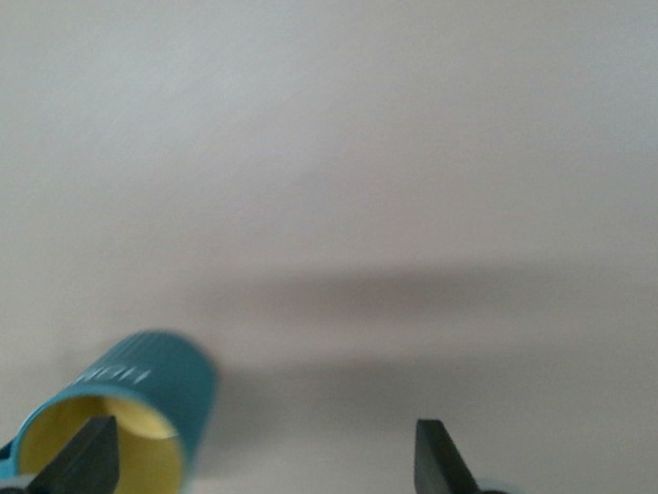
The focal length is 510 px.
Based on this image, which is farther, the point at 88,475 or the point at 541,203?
the point at 541,203

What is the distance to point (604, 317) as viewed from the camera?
1.092 feet

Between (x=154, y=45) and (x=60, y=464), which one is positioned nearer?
(x=60, y=464)

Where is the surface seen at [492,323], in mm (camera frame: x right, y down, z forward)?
(104, 49, 330)

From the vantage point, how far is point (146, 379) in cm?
26.0

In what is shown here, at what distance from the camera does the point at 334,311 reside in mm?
324

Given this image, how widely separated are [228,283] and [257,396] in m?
0.077

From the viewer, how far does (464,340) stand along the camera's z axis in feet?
1.086

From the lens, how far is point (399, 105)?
1.008 feet

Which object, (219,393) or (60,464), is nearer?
(60,464)

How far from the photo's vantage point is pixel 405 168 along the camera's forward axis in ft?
1.027

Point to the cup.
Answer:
(126, 444)

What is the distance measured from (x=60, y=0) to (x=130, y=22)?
43 mm

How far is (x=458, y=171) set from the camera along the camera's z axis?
0.315 m

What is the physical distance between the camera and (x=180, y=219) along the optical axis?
311 mm

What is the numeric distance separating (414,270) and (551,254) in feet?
0.284

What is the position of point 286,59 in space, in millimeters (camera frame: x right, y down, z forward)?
(-26, -112, 300)

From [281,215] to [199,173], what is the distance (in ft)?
0.183
